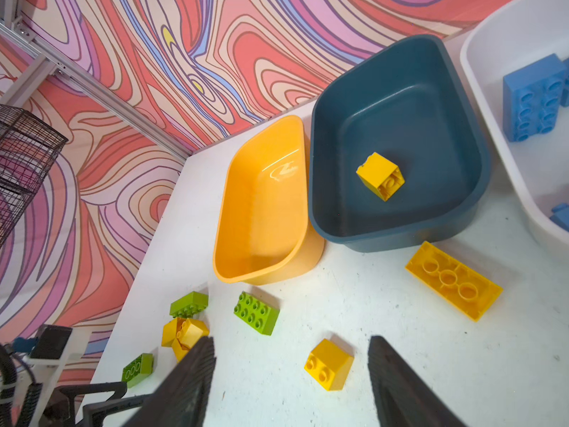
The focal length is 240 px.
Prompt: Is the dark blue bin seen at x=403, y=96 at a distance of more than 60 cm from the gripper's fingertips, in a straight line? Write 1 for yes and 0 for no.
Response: 0

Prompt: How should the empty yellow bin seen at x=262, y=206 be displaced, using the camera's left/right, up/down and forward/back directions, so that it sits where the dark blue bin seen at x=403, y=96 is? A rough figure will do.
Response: Right: 21 cm; up: 14 cm; back: 9 cm

